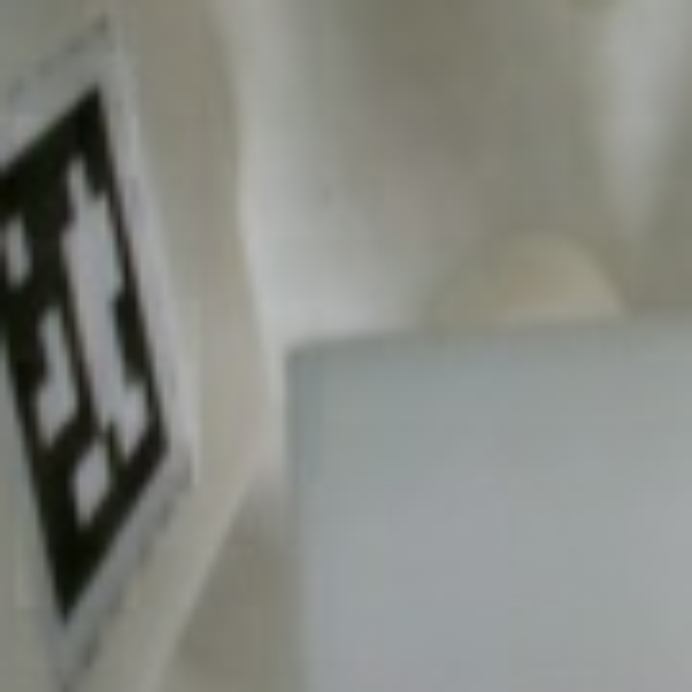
Operator: Given the spot at pixel <365, 257> and the spot at pixel <149, 134>, return the one farther from the camera. Tell me briefly.
Robot: the spot at pixel <365, 257>
Operator: i need the depth for the spot at pixel <511, 357>
Answer in a sentence.
Robot: The depth is 7.0 cm.
Operator: Roughly how far is the spot at pixel <572, 580> from the spot at pixel <365, 257> in the actual scene? Tell me briefly.
Robot: 8.8 cm or so.
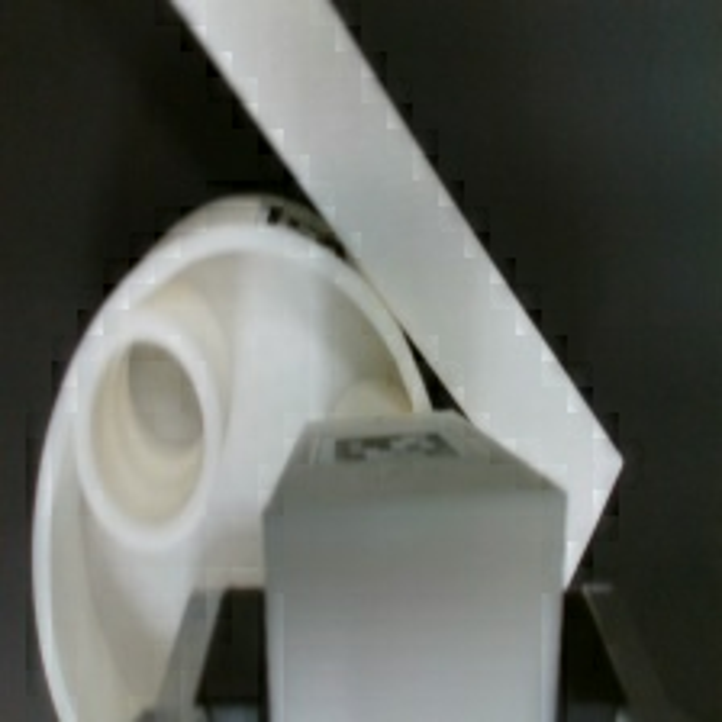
Operator: Given the spot at pixel <691, 82> and the spot at pixel <668, 636>, return the one farther from the camera. Tell me briefly.
Robot: the spot at pixel <668, 636>
Operator: i need the depth for the spot at pixel <620, 304>
Answer in a sentence.
Robot: The depth is 16.7 cm.
Operator: Roughly how far is the spot at pixel <597, 198> from the spot at pixel <668, 636> in the actual scene? Tell me briefly.
Robot: 10.3 cm or so.
